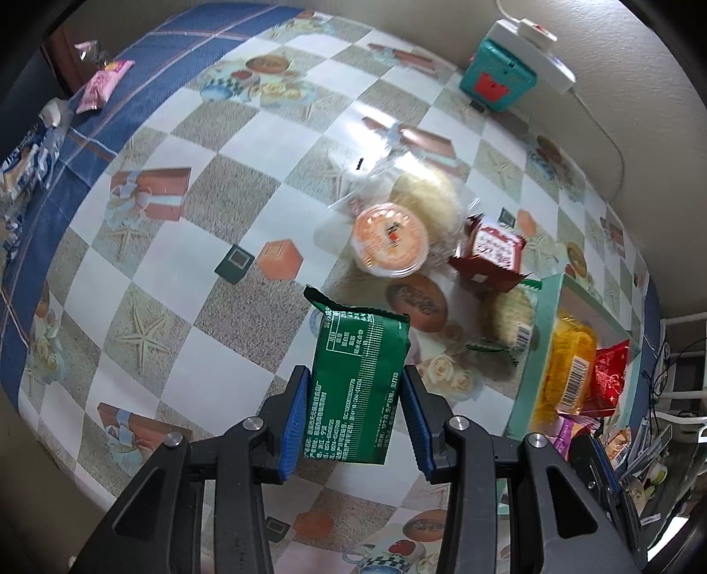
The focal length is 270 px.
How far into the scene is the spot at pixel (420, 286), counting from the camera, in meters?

0.20

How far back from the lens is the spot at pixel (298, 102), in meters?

0.20

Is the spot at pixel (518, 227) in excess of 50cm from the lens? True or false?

False

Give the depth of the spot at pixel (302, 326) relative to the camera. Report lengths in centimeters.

18

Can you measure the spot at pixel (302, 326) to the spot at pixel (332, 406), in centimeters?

8

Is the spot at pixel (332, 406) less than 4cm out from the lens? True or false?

False

